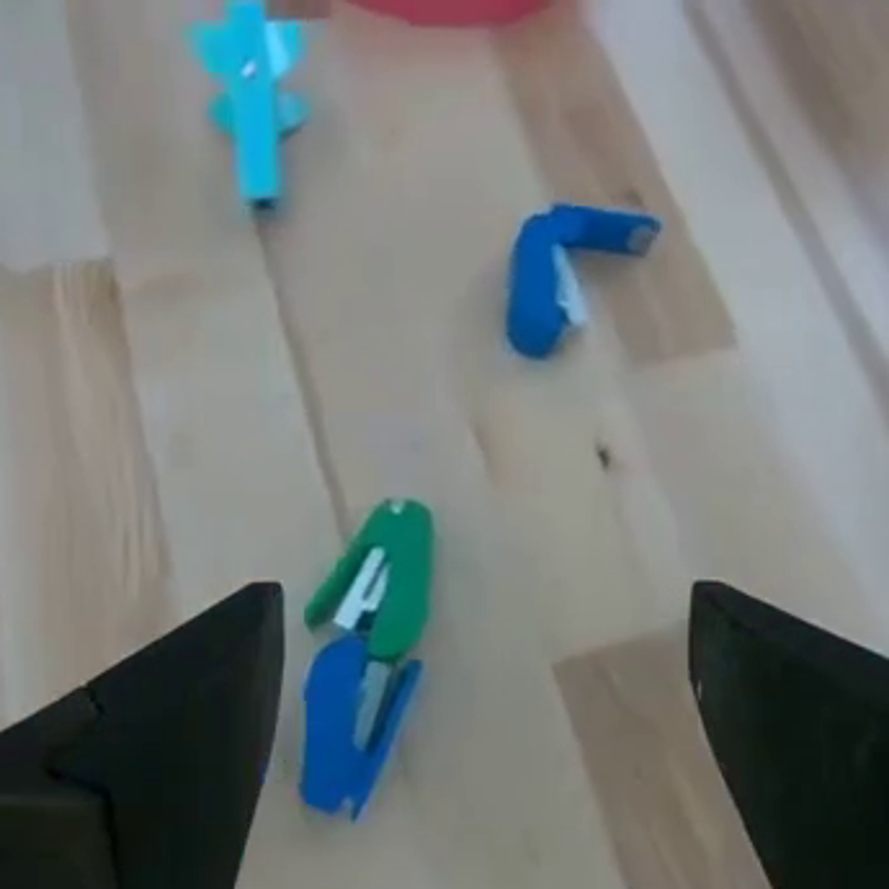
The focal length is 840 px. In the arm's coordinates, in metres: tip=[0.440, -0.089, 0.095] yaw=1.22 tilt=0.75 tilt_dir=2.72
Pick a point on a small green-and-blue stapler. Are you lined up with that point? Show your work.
Small green-and-blue stapler: at (367, 653)
Spot straight below the gripper: (431, 715)
Error right in the image ≈ -0.016 m
Error up in the image ≈ 0.012 m
Image right, in the arm's axes = (cos(yaw), sin(yaw)) = (cos(1.22), sin(1.22)) = (0.344, 0.939)
Image up, in the arm's axes = (-sin(yaw), cos(yaw)) = (-0.939, 0.344)
Move = error right × image right + error up × image up = -0.016 × (0.344, 0.939) + 0.012 × (-0.939, 0.344) = (-0.017, -0.011) m
New position = tip + move = (0.440, -0.089) + (-0.017, -0.011) = (0.423, -0.100) m
Distance to move = √((-0.017)² + (-0.011)²) = 0.02025 m
Lined up (within 0.02 m)? 0.02025 ≥ 0.02, so no
